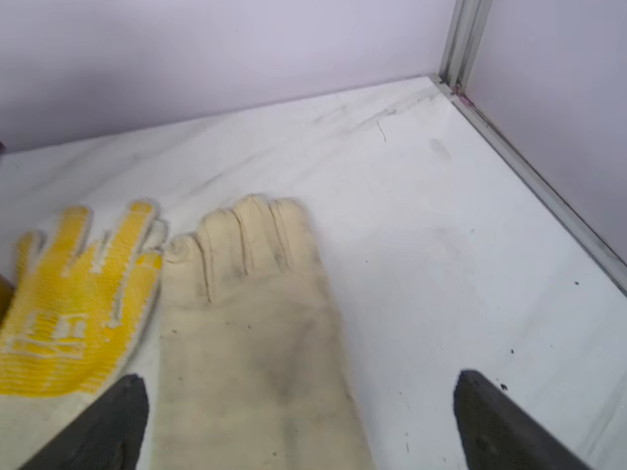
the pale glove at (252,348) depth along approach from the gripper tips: 100mm
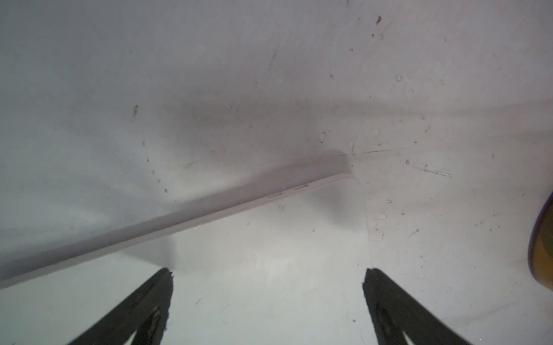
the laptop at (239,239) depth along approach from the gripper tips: 22mm
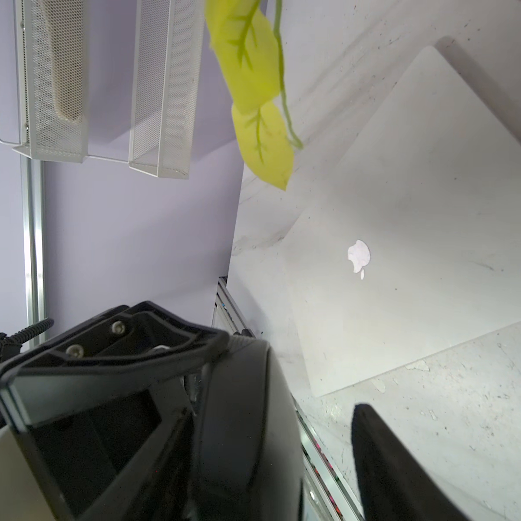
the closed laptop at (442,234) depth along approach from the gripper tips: 152mm
